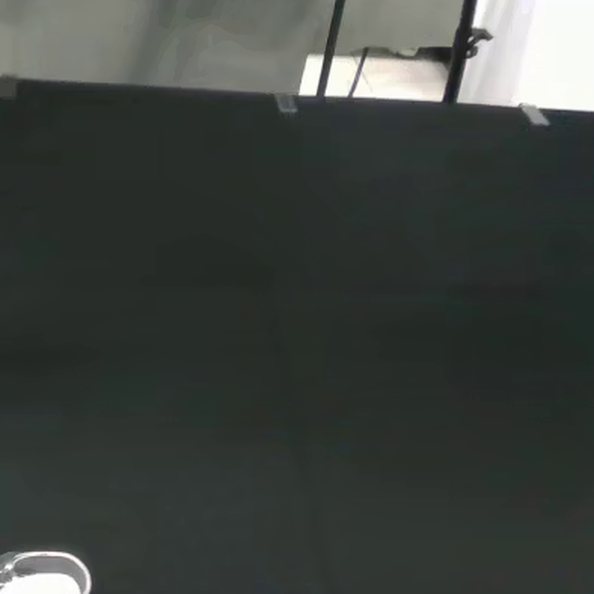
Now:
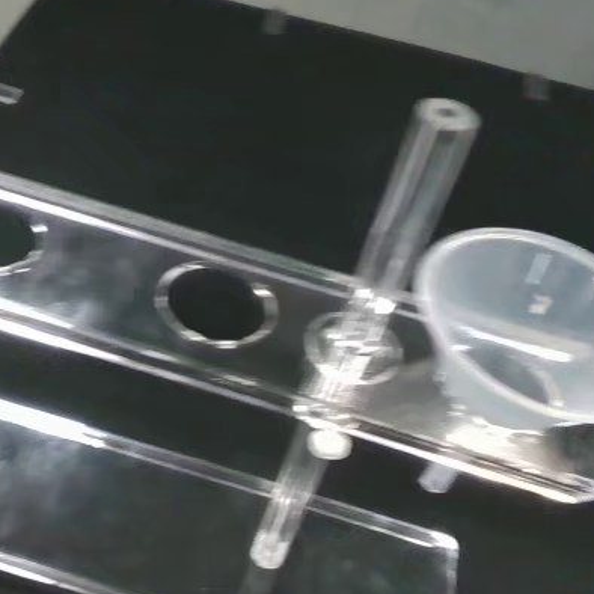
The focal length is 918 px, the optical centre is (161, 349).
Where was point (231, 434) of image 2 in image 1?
out of view
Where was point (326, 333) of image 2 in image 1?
out of view
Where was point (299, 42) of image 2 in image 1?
out of view
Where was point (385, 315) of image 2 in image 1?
out of view
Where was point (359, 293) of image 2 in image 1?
out of view
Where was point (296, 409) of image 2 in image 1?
out of view
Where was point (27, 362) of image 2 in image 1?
out of view
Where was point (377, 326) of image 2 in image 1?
out of view
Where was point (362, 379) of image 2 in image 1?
out of view
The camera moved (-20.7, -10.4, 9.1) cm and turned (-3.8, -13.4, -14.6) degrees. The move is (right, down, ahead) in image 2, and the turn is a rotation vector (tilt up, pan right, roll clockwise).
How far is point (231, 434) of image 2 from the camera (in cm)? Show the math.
Same point in image 1: out of view, so can't triangulate
Depth by eye ≈ 54.6 cm
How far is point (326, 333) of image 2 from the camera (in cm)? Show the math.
Same point in image 1: out of view, so can't triangulate
Depth by eye ≈ 36.2 cm
